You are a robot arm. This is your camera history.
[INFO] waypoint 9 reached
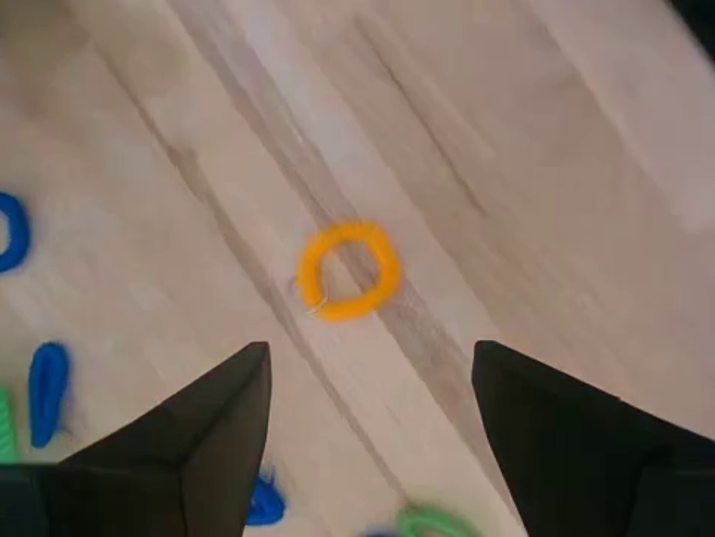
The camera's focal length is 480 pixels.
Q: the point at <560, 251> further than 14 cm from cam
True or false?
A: true
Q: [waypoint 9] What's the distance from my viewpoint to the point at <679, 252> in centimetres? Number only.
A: 22.8
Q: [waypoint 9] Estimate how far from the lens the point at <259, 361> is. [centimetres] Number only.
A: 9.2
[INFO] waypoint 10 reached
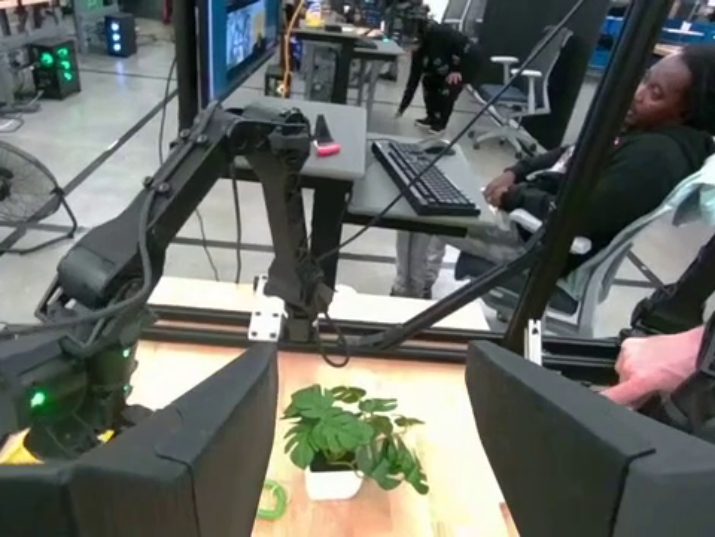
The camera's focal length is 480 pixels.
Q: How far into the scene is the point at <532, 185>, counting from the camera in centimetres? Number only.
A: 167.6
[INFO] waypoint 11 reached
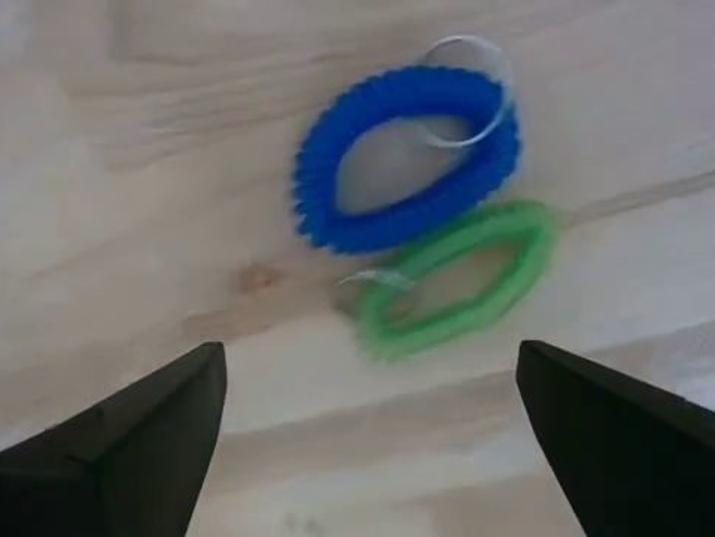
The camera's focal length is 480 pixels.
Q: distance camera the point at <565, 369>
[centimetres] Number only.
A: 9.0
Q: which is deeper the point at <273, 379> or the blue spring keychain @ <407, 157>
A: point at <273, 379>
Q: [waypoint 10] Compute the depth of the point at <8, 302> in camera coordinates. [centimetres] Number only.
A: 204.4
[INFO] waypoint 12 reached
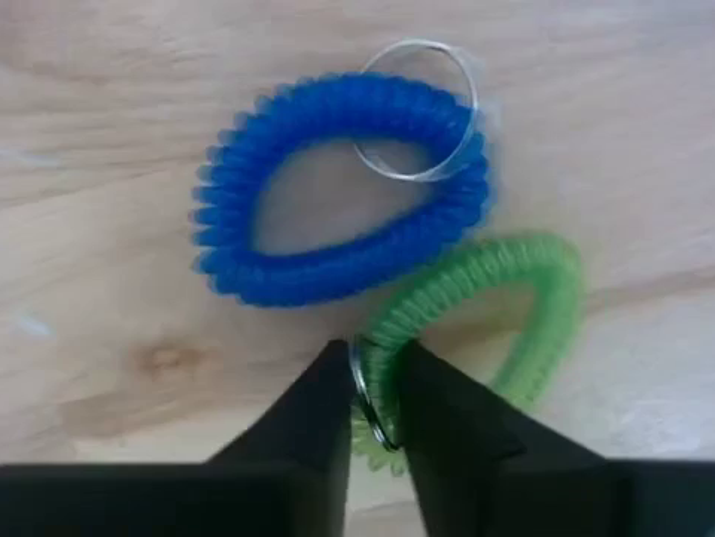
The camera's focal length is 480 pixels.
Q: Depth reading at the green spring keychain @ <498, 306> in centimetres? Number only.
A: 10.1
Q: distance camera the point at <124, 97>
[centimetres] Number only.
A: 8.4
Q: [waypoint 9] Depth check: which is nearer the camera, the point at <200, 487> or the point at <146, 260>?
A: point at <200, 487>
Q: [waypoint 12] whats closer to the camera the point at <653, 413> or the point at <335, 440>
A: point at <335, 440>
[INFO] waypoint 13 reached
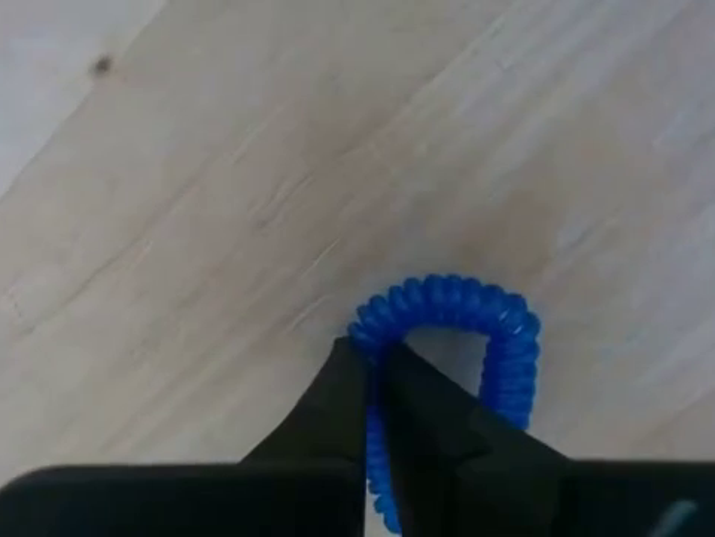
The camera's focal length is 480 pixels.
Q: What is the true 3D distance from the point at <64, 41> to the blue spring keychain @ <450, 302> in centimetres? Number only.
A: 8.7
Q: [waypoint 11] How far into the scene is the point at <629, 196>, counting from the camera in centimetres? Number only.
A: 13.1
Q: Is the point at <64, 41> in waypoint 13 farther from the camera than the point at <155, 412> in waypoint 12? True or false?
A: false
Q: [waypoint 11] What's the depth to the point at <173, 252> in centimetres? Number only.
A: 13.8
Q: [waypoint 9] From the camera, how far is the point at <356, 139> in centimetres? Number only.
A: 24.5
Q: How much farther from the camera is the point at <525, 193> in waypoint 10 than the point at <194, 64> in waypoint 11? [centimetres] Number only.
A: 154.6
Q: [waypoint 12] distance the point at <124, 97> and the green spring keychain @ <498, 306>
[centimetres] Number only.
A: 8.2
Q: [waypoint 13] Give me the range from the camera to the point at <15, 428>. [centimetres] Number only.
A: 10.7
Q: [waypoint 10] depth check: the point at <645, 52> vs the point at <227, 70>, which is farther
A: point at <227, 70>
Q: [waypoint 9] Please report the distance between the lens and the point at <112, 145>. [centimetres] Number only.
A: 26.7
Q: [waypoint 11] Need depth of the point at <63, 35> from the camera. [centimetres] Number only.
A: 11.3
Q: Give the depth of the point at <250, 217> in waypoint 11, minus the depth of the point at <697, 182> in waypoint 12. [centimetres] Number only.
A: 3.9
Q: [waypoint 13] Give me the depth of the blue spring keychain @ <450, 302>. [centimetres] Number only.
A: 9.3
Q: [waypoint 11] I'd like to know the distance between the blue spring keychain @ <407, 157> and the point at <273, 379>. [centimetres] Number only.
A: 8.3
